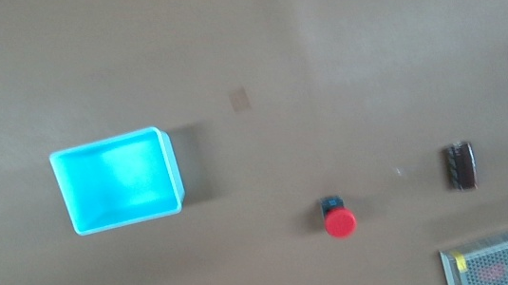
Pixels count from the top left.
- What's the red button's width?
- ~3.9 cm
